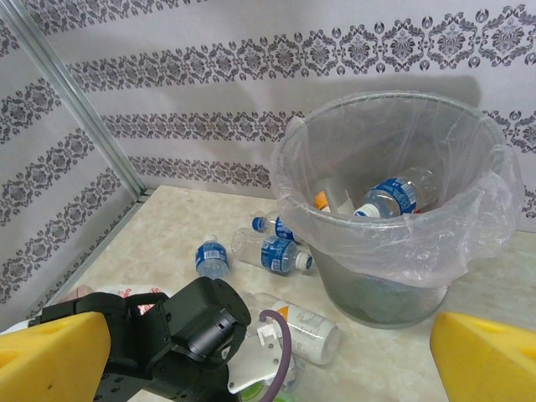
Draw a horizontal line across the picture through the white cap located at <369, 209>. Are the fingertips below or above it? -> Below.
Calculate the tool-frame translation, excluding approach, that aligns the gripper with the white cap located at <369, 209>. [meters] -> 0.140 meters to the right, 0.130 meters down.
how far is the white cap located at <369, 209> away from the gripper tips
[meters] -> 0.385 meters.
